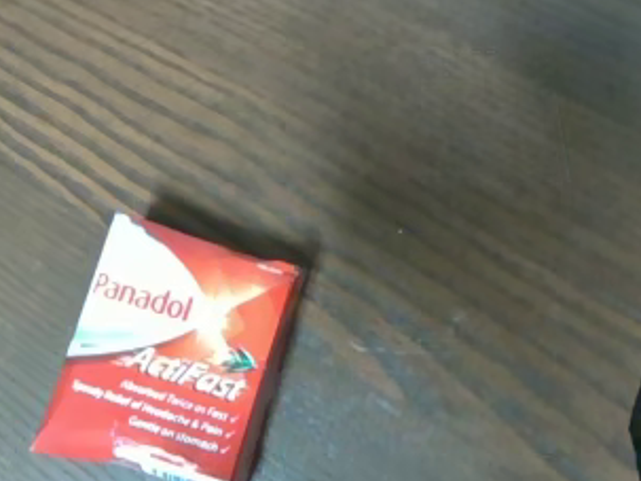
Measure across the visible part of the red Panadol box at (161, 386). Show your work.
True size ≈ 7.7 cm
Edges: (138, 467), (205, 241)
Apparent size = sqrt((205 - 138)^2 + (467 - 241)^2) = 236 px
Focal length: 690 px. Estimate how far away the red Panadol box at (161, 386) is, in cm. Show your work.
Depth = focal length * true size / apparent size = 690 * 7.7 / 236 = 22.5 cm
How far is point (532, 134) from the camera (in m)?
0.283
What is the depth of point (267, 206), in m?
0.282
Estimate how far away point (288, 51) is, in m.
0.304
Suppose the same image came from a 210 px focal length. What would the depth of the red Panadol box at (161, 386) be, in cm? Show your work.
Depth = focal length * true size / apparent size = 210 * 7.7 / 236 = 6.9 cm
